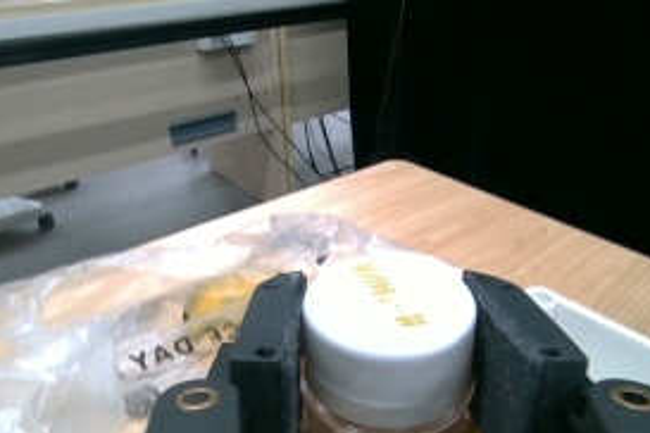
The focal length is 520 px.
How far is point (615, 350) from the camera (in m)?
0.289
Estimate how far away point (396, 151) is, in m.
1.563
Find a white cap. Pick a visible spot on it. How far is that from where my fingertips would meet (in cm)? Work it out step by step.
Where the fingertips would meet: pixel (373, 320), depth ≈ 11.4 cm
White cap: pixel (389, 303), depth ≈ 9.0 cm
Ahead = object depth - fingertip depth = 9.0 - 11.4 = -2.4 cm
Right of the fingertips ≈ 0.1 cm
Down from the fingertips ≈ -0.4 cm
Distance = sqrt(ahead^2 + right^2 + down^2) = sqrt((-2.4)^2 + 0.1^2 + (-0.4)^2) = 2.4 cm
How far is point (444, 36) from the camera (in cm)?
145.5
